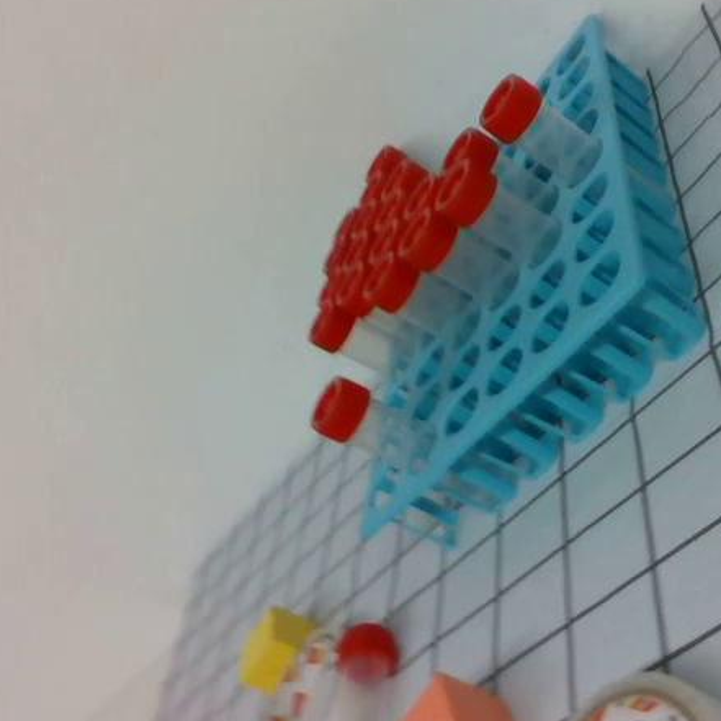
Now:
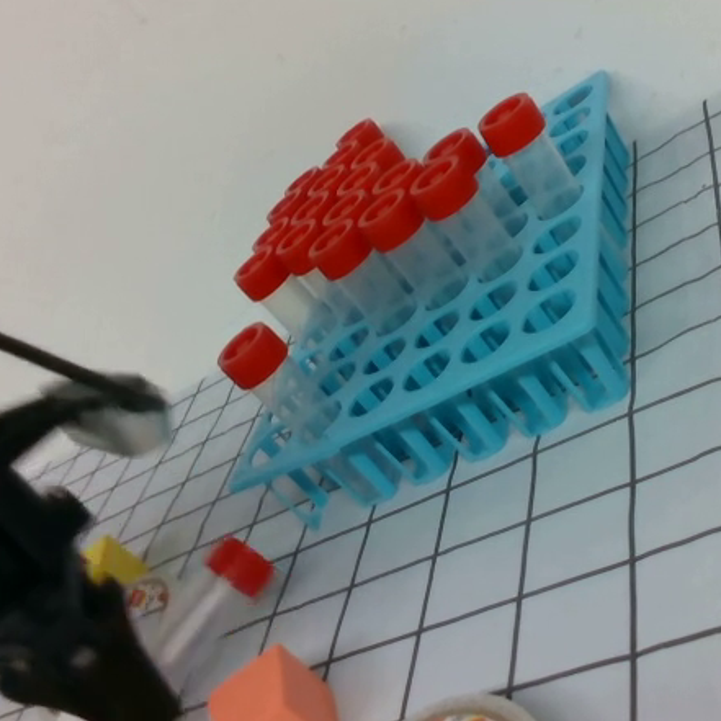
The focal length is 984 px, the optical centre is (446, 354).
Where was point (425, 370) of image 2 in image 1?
[505, 369]
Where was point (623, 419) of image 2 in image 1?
[707, 357]
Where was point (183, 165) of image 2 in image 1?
[237, 243]
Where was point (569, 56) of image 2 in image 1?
[556, 12]
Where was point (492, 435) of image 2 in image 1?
[588, 411]
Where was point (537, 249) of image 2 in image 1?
[575, 217]
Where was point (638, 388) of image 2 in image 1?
[714, 321]
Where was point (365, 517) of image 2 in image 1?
[494, 524]
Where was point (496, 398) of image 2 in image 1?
[577, 375]
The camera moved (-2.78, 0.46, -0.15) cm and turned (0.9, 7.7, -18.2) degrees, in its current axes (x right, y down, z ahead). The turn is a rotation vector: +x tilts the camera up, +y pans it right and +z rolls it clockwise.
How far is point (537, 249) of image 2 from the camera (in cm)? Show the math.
In image 1: (575, 217)
Lens distortion: small
With the camera's turn undone = (575, 217) rotated by (-0.9, -7.7, 18.2) degrees = (477, 260)
Disparity in x = 477 - 537 = -60 px
Pixels from centre = 477 - 446 = 31 px
Depth = (focal length * move right - pixels from centre * move ahead) / disparity = (984 * (-2.78) - 31 * (-0.15)) / (-60) = (-2735.52 - (-4.65)) / (-60) = -2730.87 / (-60) = 45.5 cm
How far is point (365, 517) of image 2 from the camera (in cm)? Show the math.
In image 1: (494, 524)
Lens distortion: small
With the camera's turn undone = (494, 524) rotated by (-0.9, -7.7, 18.2) degrees = (305, 526)
Disparity in x = 305 - 365 = -60 px
Pixels from centre = 305 - 446 = -141 px
Depth = (focal length * move right - pixels from centre * move ahead) / disparity = (984 * (-2.78) - (-141) * (-0.15)) / (-60) = (-2735.52 - 21.15) / (-60) = -2756.67 / (-60) = 45.9 cm
